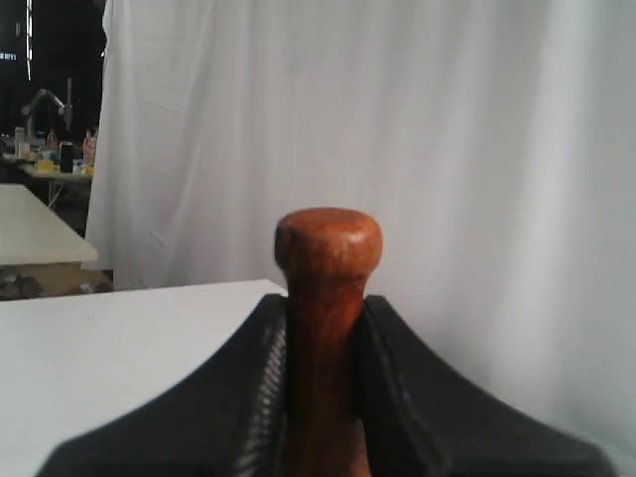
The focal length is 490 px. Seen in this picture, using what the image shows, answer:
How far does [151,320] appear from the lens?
813 mm

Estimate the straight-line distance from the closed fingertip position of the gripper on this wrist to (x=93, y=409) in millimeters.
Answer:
531

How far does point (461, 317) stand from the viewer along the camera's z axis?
766 millimetres

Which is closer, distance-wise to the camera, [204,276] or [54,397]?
[54,397]

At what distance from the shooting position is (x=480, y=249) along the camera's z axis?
0.73 m

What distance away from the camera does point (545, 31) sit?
0.64m

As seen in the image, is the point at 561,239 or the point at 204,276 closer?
the point at 561,239

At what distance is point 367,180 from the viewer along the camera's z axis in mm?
884

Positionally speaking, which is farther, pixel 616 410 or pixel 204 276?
pixel 204 276

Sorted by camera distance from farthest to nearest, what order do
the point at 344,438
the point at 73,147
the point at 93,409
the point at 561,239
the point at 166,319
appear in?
1. the point at 73,147
2. the point at 166,319
3. the point at 561,239
4. the point at 93,409
5. the point at 344,438

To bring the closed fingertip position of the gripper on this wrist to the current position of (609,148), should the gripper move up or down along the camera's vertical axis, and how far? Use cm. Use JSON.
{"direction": "up", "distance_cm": 11.9}

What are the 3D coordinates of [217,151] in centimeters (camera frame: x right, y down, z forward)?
(-26.2, -17.7, 128.7)

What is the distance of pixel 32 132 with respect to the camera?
3.55 meters

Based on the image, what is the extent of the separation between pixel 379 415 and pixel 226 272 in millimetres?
1222

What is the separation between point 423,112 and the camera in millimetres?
786

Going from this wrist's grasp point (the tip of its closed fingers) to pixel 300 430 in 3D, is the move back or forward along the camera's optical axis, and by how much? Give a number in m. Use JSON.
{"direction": "back", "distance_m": 0.060}

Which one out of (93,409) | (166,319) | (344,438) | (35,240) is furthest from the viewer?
(35,240)

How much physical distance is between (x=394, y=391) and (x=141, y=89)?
5.996 feet

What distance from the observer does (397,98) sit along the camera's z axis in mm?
822

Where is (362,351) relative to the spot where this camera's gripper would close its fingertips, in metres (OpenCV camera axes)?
(0.007, -0.010, -0.033)

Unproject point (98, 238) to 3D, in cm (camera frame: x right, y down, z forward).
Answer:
(-93.0, 8.1, 210.3)

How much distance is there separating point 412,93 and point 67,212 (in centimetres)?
277.9

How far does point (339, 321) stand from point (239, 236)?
1.12m

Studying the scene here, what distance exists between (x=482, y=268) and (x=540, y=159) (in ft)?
0.58

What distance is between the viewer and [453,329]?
30.65 inches

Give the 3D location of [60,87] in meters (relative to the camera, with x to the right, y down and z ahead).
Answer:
(-1.845, -0.942, 3.554)

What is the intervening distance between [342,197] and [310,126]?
0.555 ft
